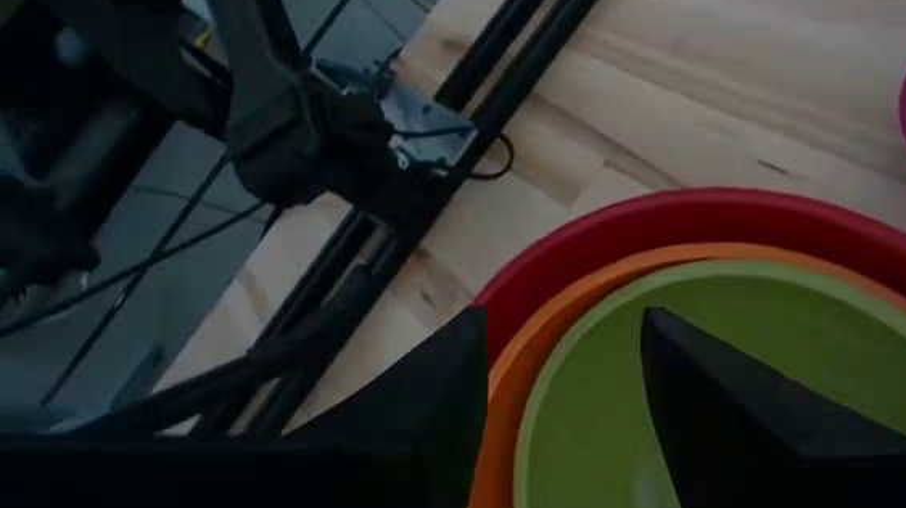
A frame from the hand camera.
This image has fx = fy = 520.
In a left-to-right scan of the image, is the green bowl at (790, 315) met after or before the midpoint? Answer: after
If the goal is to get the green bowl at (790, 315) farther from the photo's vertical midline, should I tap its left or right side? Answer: left
